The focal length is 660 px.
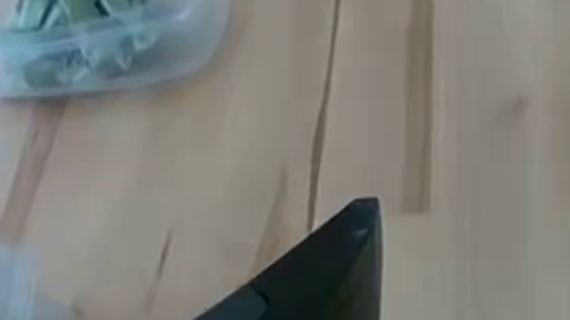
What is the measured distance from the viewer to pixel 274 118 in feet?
0.915

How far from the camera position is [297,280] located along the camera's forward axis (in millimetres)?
78

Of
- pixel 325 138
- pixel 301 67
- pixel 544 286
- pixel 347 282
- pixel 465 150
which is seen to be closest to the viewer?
pixel 347 282

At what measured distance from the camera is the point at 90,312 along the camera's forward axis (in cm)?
25.8

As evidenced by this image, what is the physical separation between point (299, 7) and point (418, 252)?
0.137 meters

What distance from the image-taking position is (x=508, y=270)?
21.5 centimetres

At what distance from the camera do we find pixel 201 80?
303 mm

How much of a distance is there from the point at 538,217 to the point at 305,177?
90mm

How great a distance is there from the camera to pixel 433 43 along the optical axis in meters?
0.274

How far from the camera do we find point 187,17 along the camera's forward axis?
1.004 ft

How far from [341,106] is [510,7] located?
0.086m

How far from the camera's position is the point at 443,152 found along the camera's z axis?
0.807 ft

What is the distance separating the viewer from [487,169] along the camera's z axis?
0.236 m

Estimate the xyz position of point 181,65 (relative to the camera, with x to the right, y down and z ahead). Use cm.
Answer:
(-4.4, -4.2, 30.5)

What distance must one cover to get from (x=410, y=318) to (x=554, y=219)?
6.0 centimetres

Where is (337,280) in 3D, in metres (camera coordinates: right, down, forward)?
(0.006, 0.014, 0.077)

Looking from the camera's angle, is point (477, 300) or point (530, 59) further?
point (530, 59)

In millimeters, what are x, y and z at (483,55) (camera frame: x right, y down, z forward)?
(82, -43, 263)

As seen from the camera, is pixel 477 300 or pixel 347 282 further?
pixel 477 300

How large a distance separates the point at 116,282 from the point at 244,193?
5.5 cm

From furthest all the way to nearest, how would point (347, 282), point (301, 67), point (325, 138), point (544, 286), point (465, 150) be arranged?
point (301, 67) > point (325, 138) > point (465, 150) > point (544, 286) > point (347, 282)

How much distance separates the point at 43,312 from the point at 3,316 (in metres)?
0.057

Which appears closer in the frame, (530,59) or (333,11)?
(530,59)
